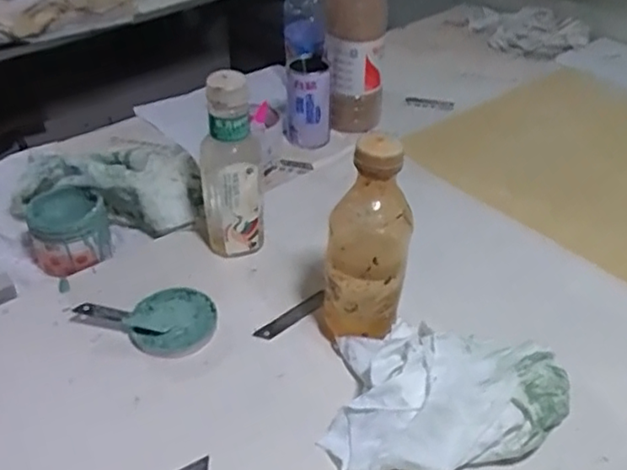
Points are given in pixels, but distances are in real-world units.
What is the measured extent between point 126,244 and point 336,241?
30.8cm

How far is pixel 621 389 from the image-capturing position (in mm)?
585

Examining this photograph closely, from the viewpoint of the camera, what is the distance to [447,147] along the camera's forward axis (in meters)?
0.909

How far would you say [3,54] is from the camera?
1.287 meters

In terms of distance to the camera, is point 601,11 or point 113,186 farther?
point 601,11

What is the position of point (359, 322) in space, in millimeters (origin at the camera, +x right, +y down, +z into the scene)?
(42, 79, 582)

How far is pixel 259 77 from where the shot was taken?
1170 millimetres

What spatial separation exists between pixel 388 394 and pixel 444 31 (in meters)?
1.008

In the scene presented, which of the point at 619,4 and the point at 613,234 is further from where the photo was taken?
the point at 619,4

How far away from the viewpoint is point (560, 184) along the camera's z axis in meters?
0.850

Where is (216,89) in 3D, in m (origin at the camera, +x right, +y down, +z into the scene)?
(-0.091, -0.136, 0.597)

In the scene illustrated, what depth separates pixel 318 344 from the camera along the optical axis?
619mm

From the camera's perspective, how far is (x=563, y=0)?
4.074ft

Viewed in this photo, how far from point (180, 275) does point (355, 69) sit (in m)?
0.415

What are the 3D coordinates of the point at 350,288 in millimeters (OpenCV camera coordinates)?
(32, 47, 560)

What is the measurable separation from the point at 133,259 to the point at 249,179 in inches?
6.73

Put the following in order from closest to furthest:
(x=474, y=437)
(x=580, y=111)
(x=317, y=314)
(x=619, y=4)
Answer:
1. (x=474, y=437)
2. (x=317, y=314)
3. (x=580, y=111)
4. (x=619, y=4)

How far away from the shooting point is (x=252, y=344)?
61.5cm

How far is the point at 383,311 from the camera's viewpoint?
58.3cm

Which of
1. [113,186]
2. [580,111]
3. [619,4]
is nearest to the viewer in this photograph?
[113,186]

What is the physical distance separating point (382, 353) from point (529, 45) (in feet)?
2.842

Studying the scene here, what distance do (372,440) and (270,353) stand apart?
0.470 ft

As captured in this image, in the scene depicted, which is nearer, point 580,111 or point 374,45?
point 374,45
